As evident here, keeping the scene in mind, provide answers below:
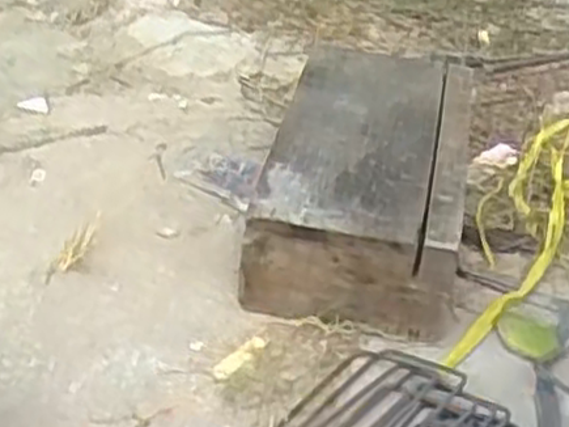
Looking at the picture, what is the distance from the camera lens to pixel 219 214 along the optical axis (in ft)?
3.310

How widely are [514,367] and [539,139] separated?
29.0cm

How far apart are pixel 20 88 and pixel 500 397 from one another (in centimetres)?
74.3

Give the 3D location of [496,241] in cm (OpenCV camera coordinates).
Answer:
(23.0, 3.1, 101.0)

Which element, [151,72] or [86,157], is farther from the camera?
[151,72]

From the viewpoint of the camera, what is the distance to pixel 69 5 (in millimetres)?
1442

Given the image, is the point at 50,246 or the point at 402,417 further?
the point at 50,246

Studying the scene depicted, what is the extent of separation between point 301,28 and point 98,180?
545mm

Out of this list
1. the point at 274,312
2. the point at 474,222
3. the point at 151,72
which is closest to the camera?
the point at 274,312

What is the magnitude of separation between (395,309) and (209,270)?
191 mm

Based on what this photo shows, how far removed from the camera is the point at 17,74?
1255mm

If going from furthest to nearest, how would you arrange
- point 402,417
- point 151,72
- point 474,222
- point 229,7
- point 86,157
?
point 229,7
point 151,72
point 86,157
point 474,222
point 402,417

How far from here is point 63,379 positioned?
2.675ft

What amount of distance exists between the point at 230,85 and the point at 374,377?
0.566 meters

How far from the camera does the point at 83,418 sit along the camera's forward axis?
784 mm

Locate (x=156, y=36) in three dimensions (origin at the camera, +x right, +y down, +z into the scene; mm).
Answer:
(-182, -253, 1360)

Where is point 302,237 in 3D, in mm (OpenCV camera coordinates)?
(16, 21, 817)

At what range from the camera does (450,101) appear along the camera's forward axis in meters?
1.004

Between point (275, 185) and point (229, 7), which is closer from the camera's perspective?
point (275, 185)

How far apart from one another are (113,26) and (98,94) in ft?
0.701

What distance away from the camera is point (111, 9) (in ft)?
4.768

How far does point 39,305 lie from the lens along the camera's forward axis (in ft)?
2.860

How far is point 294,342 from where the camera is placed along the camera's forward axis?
85.1 cm
